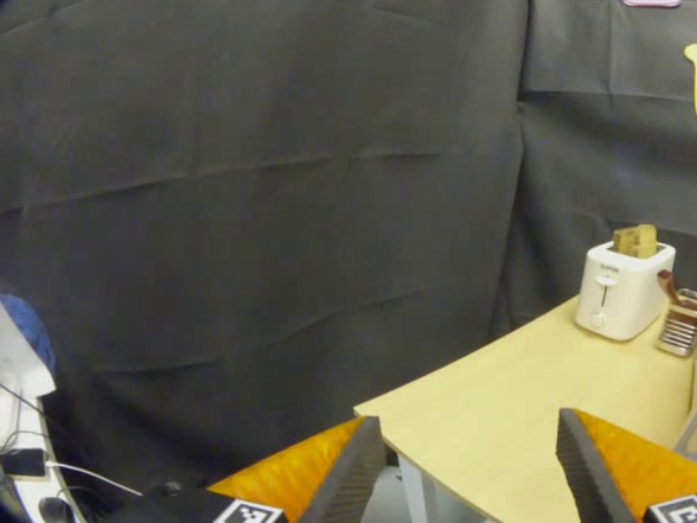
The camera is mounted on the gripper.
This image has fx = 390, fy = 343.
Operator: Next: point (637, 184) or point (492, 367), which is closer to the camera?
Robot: Point (492, 367)
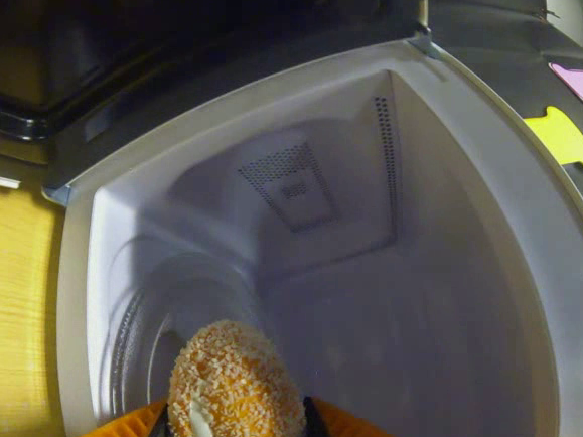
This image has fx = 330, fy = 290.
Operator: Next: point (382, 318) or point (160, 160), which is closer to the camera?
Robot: Point (160, 160)
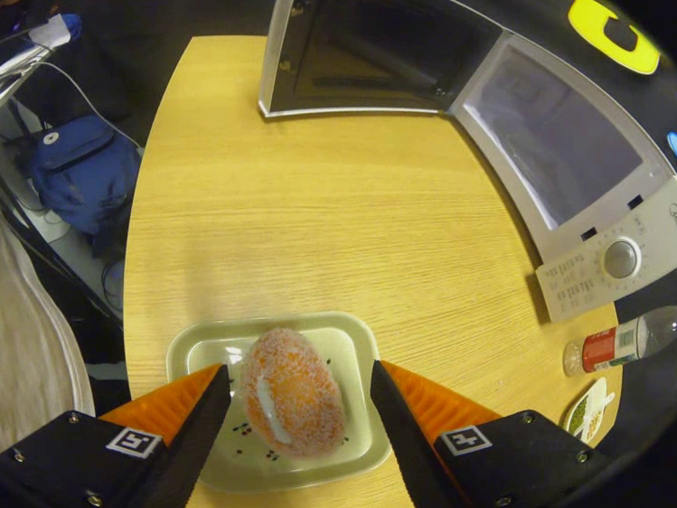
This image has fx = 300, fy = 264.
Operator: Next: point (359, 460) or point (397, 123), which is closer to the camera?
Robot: Point (359, 460)
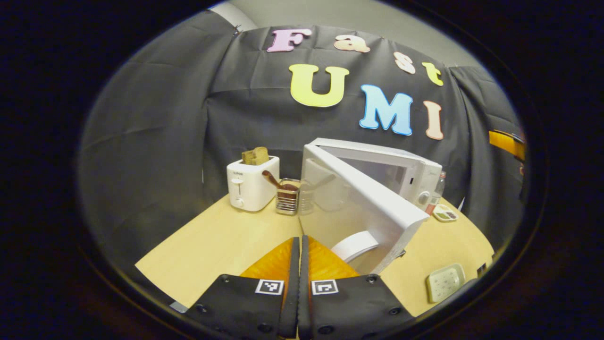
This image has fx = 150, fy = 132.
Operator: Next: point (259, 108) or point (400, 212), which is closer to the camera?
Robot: Point (400, 212)
